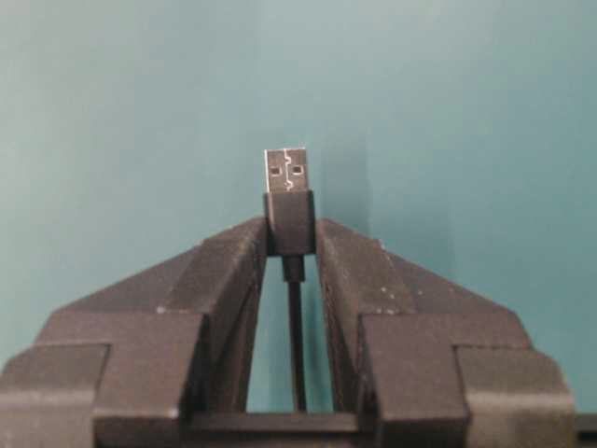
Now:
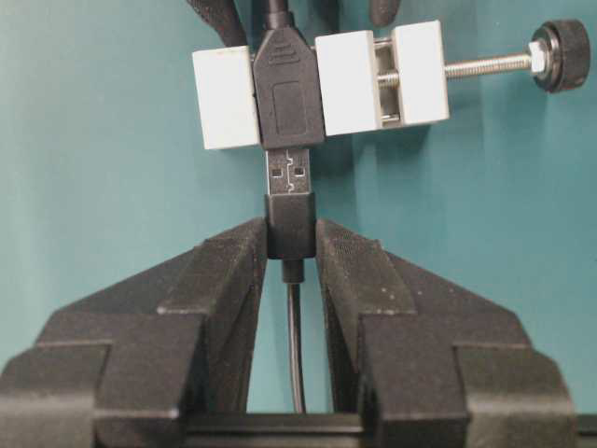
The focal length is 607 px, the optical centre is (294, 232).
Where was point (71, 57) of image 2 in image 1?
out of view
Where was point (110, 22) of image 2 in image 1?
out of view
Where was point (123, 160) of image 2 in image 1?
out of view
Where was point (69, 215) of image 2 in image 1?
out of view
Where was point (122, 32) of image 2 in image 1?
out of view
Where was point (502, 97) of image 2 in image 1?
out of view
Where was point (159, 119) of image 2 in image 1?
out of view
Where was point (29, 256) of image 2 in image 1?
out of view
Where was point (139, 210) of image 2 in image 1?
out of view
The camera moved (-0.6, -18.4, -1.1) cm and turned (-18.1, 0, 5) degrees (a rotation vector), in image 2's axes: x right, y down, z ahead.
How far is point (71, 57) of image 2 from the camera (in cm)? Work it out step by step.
In image 1: out of view, so can't triangulate
Depth ≈ 19.4 cm
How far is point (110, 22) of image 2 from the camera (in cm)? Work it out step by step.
In image 1: out of view, so can't triangulate
Depth ≈ 19.2 cm
